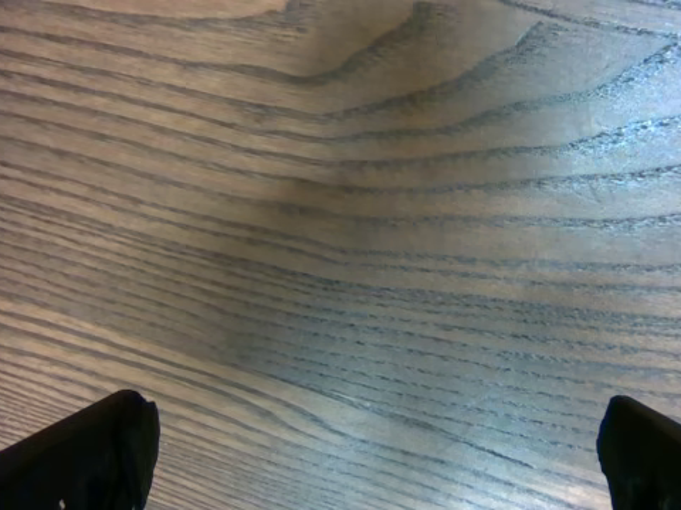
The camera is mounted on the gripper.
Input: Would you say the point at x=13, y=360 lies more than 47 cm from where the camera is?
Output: no
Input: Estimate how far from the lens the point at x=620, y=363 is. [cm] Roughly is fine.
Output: 13 cm
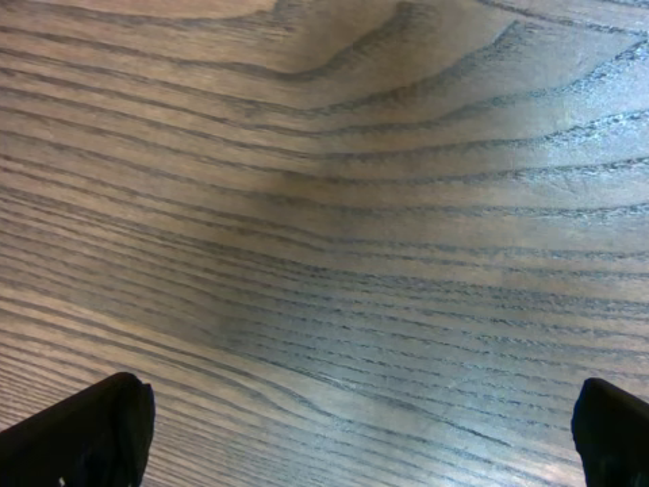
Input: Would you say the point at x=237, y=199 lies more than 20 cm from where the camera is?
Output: no
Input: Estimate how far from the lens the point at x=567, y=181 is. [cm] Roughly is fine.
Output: 12 cm
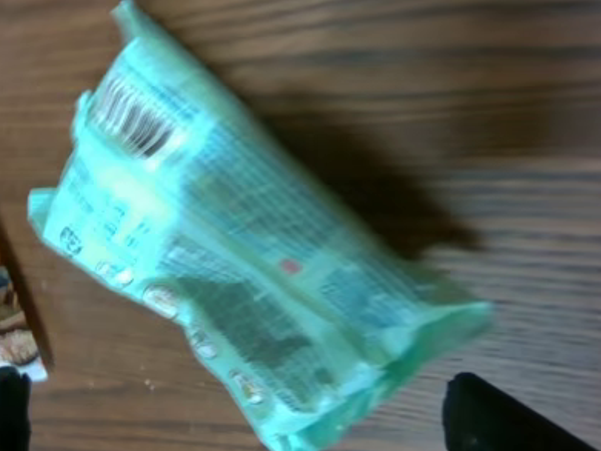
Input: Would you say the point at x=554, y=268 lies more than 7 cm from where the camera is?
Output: yes
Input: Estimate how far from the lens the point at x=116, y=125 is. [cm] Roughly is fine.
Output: 13 cm
